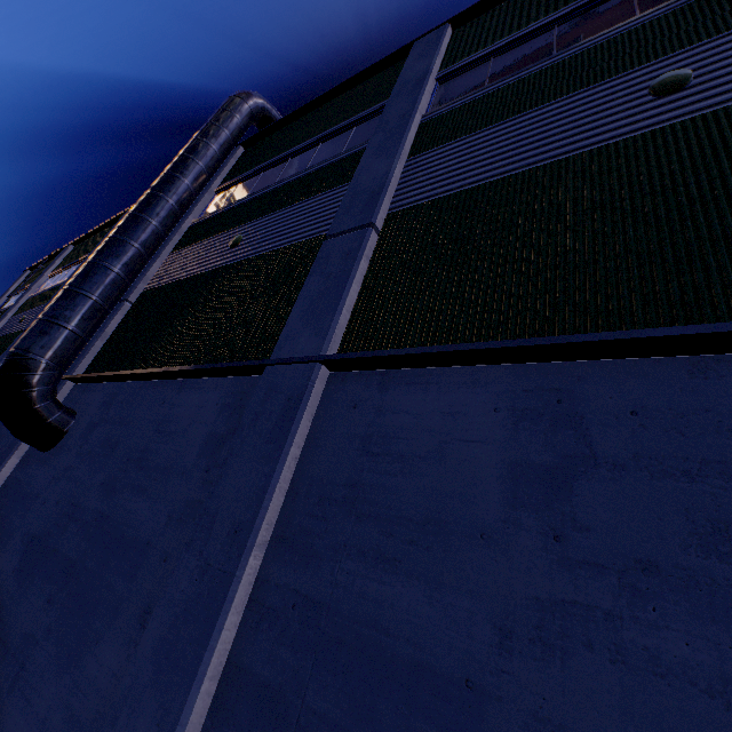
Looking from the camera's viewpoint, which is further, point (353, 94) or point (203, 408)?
point (353, 94)

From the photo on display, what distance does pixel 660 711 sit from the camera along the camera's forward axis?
6.16 ft

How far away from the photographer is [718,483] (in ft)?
7.33

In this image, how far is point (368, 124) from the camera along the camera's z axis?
894 centimetres

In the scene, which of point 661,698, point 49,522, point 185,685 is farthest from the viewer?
point 49,522

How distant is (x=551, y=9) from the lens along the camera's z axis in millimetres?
7000

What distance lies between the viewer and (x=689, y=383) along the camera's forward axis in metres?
2.59

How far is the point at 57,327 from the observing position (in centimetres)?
757

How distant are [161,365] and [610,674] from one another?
7521 mm

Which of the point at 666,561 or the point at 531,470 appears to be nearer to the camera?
the point at 666,561

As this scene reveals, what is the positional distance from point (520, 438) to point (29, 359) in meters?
8.95

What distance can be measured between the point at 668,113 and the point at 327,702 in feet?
21.4

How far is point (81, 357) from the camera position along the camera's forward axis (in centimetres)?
914

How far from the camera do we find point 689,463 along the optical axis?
235 cm

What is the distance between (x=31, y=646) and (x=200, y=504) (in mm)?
2830

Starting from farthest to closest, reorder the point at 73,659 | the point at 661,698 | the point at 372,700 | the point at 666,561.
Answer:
the point at 73,659, the point at 372,700, the point at 666,561, the point at 661,698

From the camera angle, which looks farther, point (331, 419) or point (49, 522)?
point (49, 522)

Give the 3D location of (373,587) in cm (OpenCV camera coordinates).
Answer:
(6, 176, 291)

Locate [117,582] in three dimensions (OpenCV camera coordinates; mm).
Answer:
(-2995, 2609, 4406)

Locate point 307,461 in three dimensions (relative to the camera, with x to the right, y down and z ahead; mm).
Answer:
(-636, 1032, 3953)

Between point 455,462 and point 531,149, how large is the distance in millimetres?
4443

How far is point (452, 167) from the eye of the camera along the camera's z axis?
571 cm

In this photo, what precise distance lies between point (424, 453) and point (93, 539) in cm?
499
